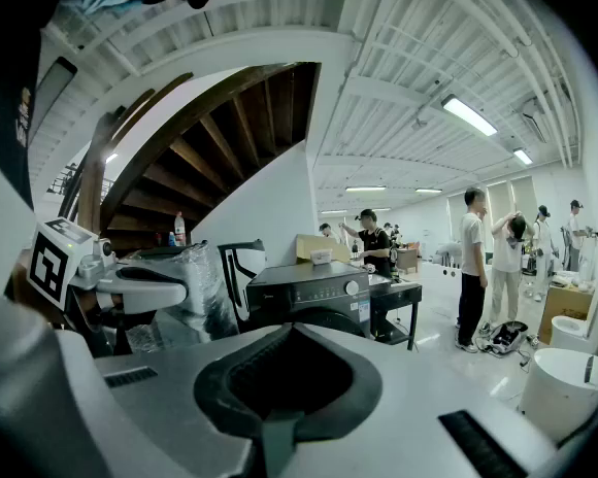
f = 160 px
Order pixel x=418, y=156 and the washing machine at x=312, y=292 by distance to the camera: which is closest? Tell me briefly.
Closer: the washing machine at x=312, y=292
what is distance of pixel x=403, y=144 to the camera
Tell me briefly.
Roughly 2.38m.
Estimate depth: pixel x=397, y=179. Tell me briefly.
About 4.08m.
Between pixel x=419, y=321 and the washing machine at x=312, y=292, how far is it? Tell me briefly.
Approximately 2.29m.
Is pixel x=276, y=243 less than 0.89m from the camera? Reply YES or NO.
NO
Pixel x=418, y=156 is how far from pixel x=411, y=259? Tell me briefly.
~2.94m
